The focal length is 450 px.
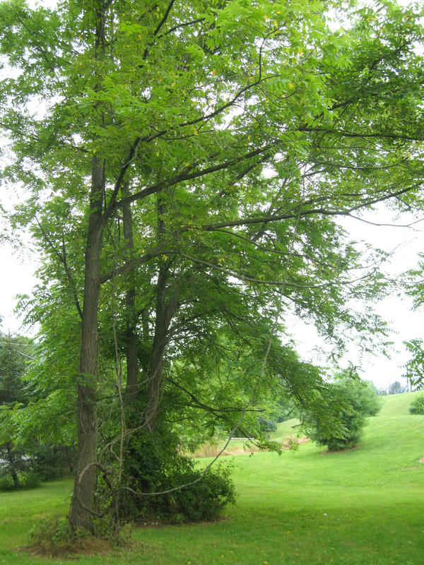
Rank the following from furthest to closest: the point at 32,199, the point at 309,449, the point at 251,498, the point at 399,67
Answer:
the point at 309,449 → the point at 251,498 → the point at 32,199 → the point at 399,67

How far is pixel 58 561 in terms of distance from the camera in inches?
258

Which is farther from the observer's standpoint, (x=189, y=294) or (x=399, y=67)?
(x=189, y=294)

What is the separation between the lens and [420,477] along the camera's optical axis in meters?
19.8

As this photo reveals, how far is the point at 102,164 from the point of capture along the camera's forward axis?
8344mm

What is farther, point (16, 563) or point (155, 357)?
point (155, 357)

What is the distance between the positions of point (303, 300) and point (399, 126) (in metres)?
3.96

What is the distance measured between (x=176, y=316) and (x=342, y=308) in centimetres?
406

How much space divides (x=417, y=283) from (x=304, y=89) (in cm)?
403

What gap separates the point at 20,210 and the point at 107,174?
193cm

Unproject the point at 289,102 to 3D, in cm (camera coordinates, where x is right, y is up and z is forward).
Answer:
(103, 239, 596)

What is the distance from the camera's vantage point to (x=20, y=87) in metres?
8.73

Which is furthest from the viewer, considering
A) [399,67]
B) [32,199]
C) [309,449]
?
[309,449]

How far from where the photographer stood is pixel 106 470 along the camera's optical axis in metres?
7.05

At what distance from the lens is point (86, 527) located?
7391mm

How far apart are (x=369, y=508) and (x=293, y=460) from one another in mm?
18455

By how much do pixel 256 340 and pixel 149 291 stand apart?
375 centimetres

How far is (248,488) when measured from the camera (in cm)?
1817

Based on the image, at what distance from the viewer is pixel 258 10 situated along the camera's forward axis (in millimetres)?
4820

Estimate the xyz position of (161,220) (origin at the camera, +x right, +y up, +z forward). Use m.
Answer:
(-1.09, 1.34, 9.73)

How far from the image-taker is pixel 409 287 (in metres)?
7.64

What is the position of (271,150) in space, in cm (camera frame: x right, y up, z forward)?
(92, 203, 688)
